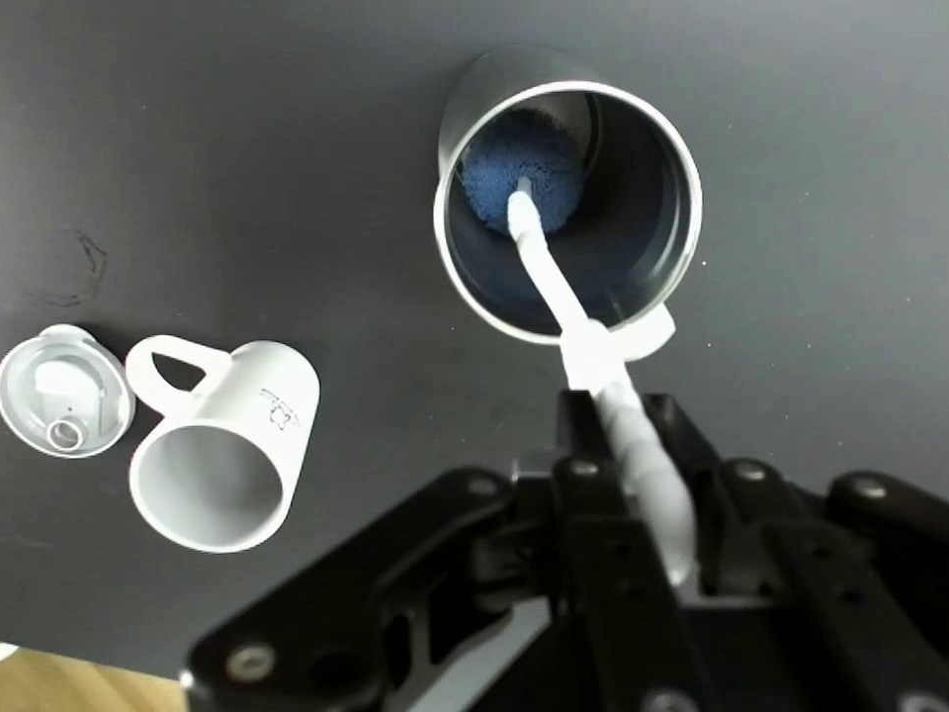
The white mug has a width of 9 centimetres.
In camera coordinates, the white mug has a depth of 43 centimetres.
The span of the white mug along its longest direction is 13 centimetres.
